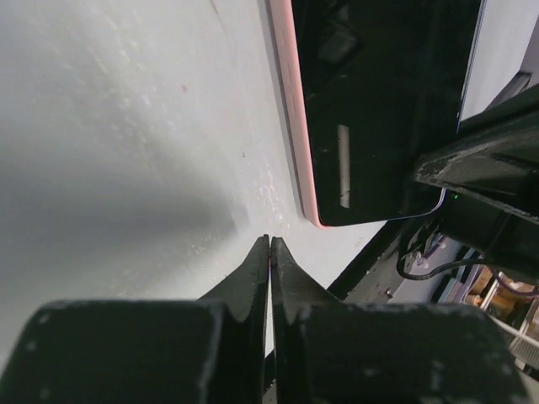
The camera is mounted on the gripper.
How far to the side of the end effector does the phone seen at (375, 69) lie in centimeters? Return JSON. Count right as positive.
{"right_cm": 4.6}

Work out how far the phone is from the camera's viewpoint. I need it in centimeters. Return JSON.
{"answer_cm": 14.0}

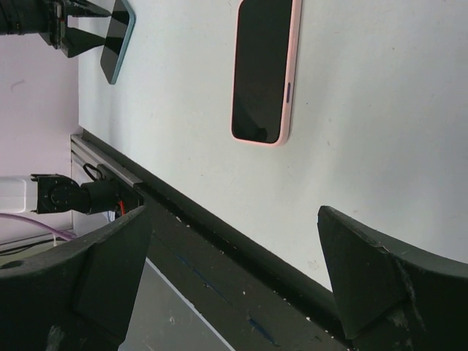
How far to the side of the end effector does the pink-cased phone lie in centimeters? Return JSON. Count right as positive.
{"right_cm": 5.2}

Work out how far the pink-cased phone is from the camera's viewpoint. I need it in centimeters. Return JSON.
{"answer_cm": 26.5}

